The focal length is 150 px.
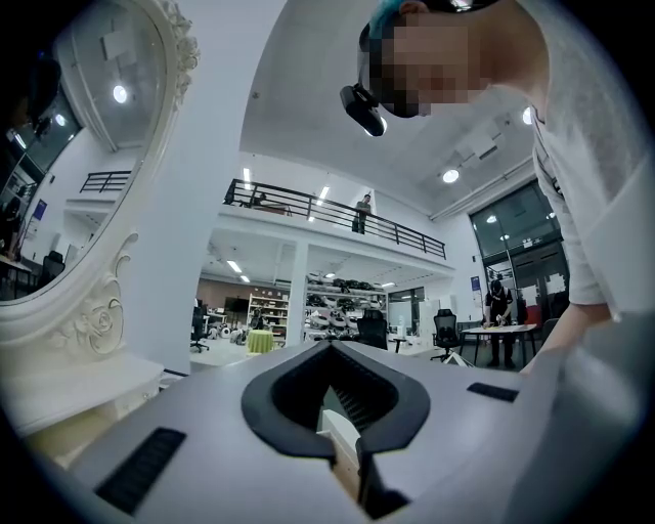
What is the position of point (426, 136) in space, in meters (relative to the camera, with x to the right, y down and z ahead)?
(2.379, -3.137, 2.696)

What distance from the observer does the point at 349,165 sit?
368.1 centimetres

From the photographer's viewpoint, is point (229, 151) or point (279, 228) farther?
point (279, 228)

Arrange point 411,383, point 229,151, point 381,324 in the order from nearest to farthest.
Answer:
point 411,383 → point 229,151 → point 381,324

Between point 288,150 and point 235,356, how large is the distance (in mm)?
5203

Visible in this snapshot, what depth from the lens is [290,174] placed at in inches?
152.53

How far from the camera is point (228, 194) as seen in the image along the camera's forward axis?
111.92 inches

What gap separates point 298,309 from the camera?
2.712m

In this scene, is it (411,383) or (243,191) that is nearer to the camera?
(411,383)

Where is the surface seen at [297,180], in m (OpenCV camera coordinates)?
(-0.874, -2.439, 4.025)

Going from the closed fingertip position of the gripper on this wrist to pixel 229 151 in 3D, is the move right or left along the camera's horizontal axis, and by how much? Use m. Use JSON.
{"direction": "left", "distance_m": 0.651}

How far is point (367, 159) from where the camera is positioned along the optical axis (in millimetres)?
3499

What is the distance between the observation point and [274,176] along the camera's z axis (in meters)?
3.923

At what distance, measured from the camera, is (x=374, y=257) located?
3.427m

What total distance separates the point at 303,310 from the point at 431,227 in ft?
16.398

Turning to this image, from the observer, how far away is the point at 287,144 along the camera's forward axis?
3.235 meters

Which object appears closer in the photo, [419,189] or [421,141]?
[421,141]

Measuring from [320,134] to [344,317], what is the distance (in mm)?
4284

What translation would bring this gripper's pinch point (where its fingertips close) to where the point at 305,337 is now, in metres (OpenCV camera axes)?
(-0.447, 1.346, 2.727)

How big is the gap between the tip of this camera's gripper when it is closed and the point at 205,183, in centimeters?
93.1

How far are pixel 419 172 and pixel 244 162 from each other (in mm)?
4969

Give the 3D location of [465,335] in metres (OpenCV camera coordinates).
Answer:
(3.357, 1.701, 2.839)

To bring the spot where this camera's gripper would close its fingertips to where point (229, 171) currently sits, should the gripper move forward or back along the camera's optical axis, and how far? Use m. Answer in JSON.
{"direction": "forward", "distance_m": 0.789}

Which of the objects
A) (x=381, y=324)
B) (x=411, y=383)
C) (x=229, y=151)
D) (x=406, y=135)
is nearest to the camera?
(x=411, y=383)

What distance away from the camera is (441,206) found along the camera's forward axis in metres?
4.516

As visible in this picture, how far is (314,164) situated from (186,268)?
4.085m

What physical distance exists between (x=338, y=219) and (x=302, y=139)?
7.289 ft
